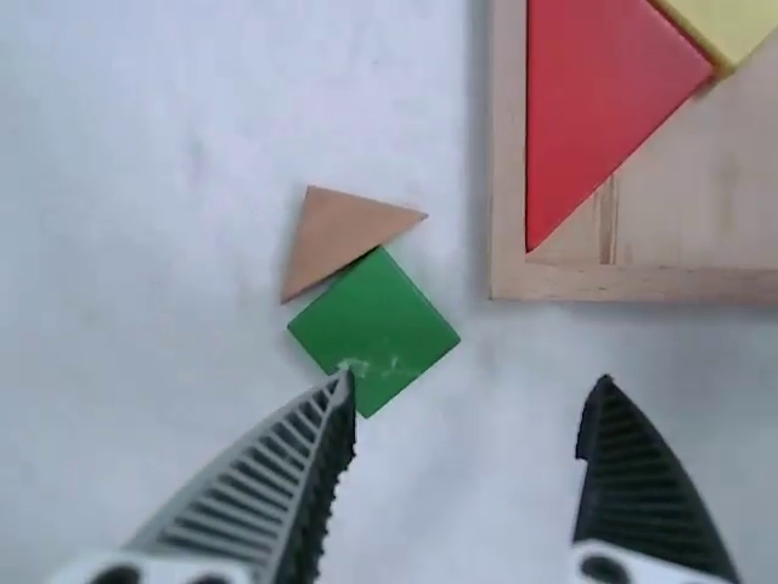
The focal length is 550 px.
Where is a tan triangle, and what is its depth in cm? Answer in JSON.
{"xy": [342, 231], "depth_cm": 14.8}
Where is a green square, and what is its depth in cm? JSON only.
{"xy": [377, 326], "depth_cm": 14.9}
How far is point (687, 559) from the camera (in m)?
0.08
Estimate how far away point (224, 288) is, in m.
0.16
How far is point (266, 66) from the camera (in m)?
0.16
